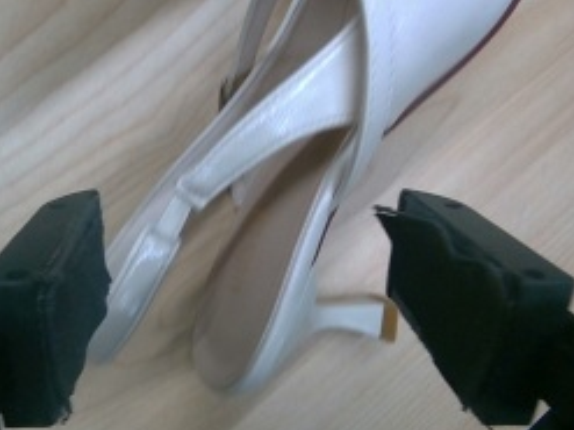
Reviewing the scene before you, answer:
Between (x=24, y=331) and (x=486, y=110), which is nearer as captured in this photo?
(x=24, y=331)

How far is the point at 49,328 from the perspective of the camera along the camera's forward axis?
2.79 inches

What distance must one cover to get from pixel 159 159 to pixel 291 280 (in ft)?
0.255

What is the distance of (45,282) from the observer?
70 mm

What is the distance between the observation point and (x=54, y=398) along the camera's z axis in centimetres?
7.4

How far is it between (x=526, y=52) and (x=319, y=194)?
0.149 metres

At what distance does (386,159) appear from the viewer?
0.699 ft

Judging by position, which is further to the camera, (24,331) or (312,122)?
(312,122)

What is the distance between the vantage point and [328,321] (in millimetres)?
182

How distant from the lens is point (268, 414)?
187mm

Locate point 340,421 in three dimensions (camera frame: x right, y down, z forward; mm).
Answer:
(20, 80, 195)

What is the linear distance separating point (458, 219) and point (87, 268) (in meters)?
0.069

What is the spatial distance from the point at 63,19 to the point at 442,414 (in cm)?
21.2

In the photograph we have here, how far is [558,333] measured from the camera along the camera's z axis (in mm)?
80

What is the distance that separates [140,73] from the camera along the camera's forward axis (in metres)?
0.187

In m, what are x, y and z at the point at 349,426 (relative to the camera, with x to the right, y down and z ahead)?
(0.024, 0.082, 0.196)

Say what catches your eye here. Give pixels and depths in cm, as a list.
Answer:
- back strap [247,138]: 12.6 cm

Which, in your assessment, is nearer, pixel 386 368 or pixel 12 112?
pixel 12 112
